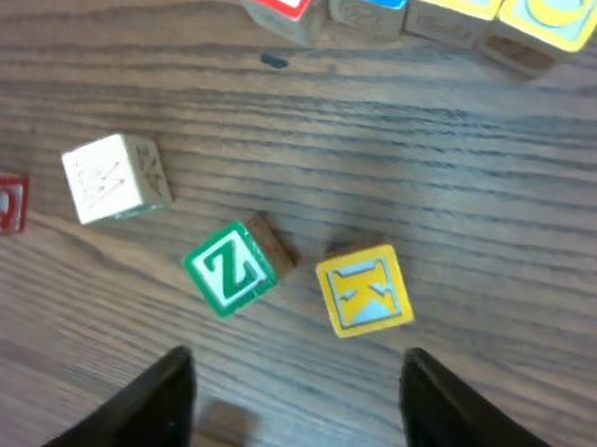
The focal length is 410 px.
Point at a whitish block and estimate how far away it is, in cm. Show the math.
Pixel: (115, 177)
Endpoints: (70, 191), (161, 163)
Size in the image = √((161 - 70)² + (191 - 163)²) = 95 px
Actual size ≈ 4.0 cm
Depth = focal length × actual size / size in the image = 410 × 4.0 / 95 = 17.3 cm
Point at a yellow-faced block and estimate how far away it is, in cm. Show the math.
Pixel: (365, 290)
Endpoints: (351, 248), (376, 330)
Size in the image = √((376 - 351)² + (330 - 248)²) = 86 px
Actual size ≈ 3.2 cm
Depth = focal length × actual size / size in the image = 410 × 3.2 / 86 = 15.3 cm
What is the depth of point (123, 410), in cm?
6.3
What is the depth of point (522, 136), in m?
0.163
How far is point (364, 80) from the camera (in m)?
0.173
